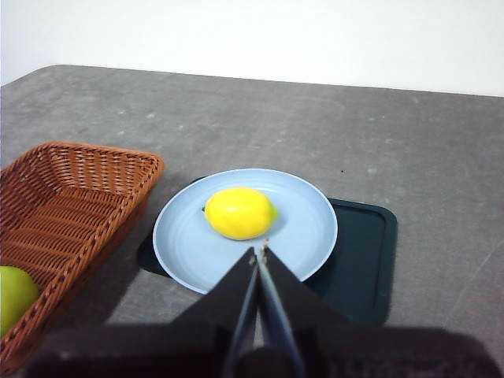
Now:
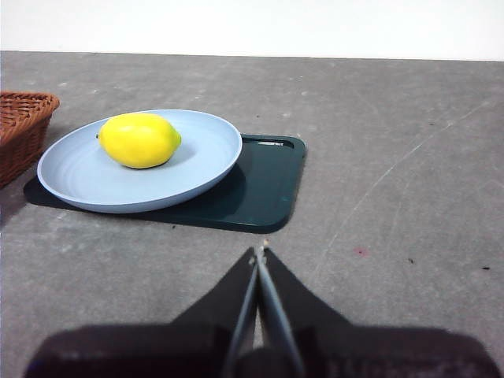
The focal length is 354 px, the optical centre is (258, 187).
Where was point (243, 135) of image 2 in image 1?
[331, 201]
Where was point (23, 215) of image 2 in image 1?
[139, 283]
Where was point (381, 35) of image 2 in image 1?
[471, 70]
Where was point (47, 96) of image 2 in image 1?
[153, 159]
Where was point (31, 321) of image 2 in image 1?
out of view
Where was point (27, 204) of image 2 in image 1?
[141, 270]
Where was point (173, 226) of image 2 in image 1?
hidden
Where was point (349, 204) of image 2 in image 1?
[447, 302]
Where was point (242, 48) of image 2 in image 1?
[319, 76]
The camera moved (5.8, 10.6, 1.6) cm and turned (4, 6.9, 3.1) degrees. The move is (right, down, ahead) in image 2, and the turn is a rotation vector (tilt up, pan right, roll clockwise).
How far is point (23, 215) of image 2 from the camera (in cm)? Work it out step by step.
In image 1: (139, 283)
Lens distortion: small
Without the rotation = (139, 283) rotated by (-4, -6.9, -3.1) degrees = (92, 324)
Shift in y = 324 − 215 = 109 px
Pixels from centre = 324 − 187 = 137 px
Depth = (focal length × move down − pixels from centre × move ahead) / shift = (354 × 10.6 − 137 × 1.6) / 109 = (3752.4 − 219.2) / 109 = 3533.2 / 109 = 32.4 cm
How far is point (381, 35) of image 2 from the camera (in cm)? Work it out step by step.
In image 1: (471, 70)
Lens distortion: small
Without the rotation = (471, 70) rotated by (-4, -6.9, -3.1) degrees = (408, 94)
Shift in y = 94 − 35 = 59 px
Pixels from centre = 94 − 187 = -93 px
Depth = (focal length × move down − pixels from centre × move ahead) / shift = (354 × 10.6 − (-93) × 1.6) / 59 = (3752.4 − (-148.8)) / 59 = 3901.2 / 59 = 66.1 cm
